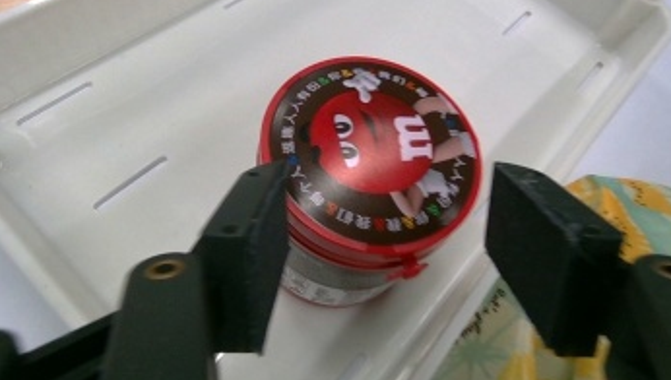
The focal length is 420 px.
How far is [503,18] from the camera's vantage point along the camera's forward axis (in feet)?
0.86

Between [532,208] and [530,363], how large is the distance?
0.07 m

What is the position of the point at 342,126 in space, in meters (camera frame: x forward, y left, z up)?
(0.111, -0.002, 0.017)

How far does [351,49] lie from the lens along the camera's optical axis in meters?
0.23

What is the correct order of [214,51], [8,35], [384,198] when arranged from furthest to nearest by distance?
[214,51], [8,35], [384,198]

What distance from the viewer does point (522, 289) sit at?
8.6 cm

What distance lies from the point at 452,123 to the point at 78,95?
0.580 ft

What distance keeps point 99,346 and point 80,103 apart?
0.17m

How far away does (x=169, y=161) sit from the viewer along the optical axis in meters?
0.19

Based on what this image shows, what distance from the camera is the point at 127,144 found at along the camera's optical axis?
191 mm

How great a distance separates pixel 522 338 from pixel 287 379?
8.6 centimetres

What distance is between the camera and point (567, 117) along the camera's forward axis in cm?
23.3

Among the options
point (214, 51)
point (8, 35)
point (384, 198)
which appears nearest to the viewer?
point (384, 198)

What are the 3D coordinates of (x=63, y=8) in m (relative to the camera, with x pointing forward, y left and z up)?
(0.183, 0.117, 0.078)

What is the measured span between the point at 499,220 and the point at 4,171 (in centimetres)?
19.5

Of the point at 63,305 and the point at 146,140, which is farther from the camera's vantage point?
the point at 146,140

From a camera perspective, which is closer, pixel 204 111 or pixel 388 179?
pixel 388 179

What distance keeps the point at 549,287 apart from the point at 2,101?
22.4 centimetres

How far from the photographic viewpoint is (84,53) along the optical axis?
0.20 metres

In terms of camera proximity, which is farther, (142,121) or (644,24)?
(644,24)

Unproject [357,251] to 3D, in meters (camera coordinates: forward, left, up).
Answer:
(0.110, -0.006, -0.016)

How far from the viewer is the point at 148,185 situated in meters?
0.18

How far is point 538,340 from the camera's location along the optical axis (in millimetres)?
135
